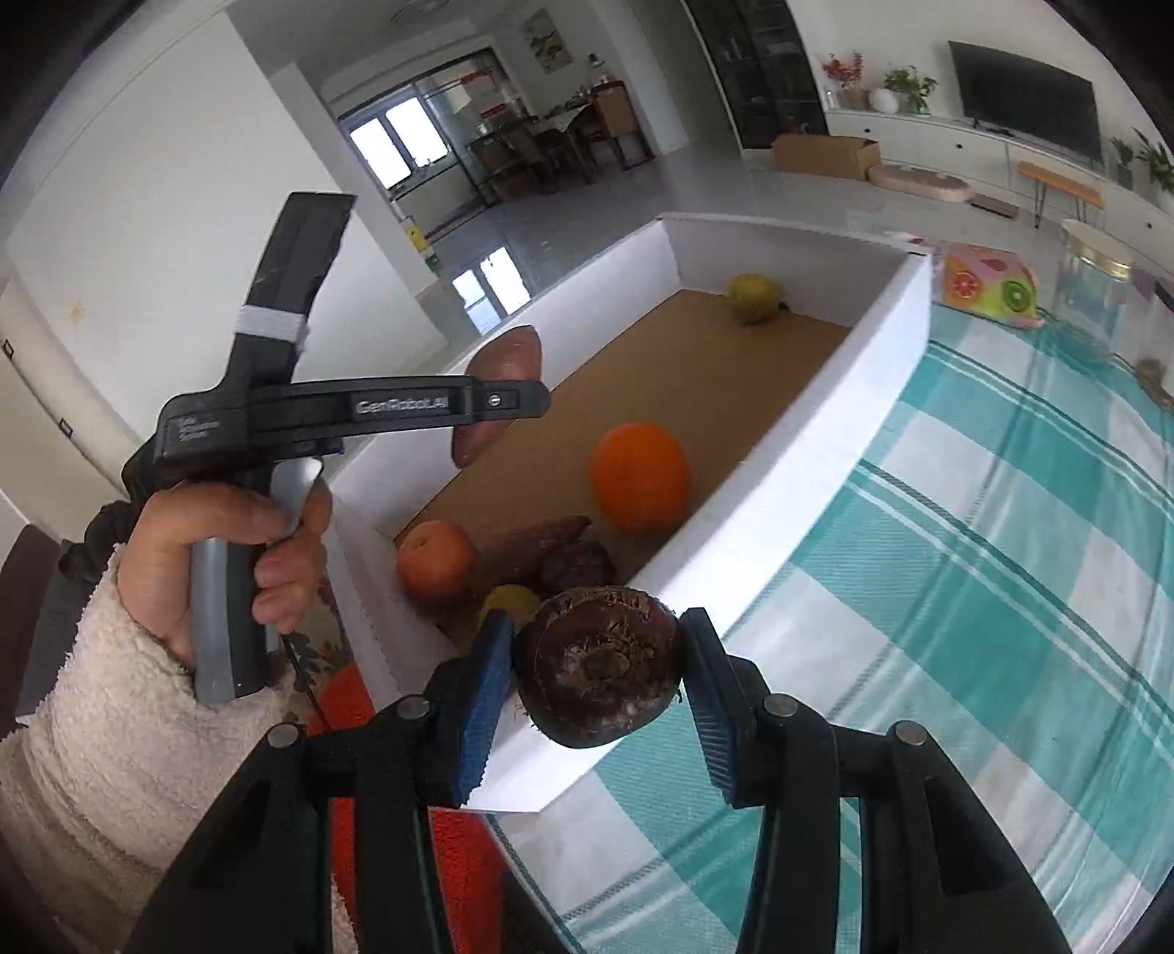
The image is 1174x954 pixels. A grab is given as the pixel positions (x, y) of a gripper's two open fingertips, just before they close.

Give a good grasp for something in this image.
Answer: [[586, 513], [701, 458]]

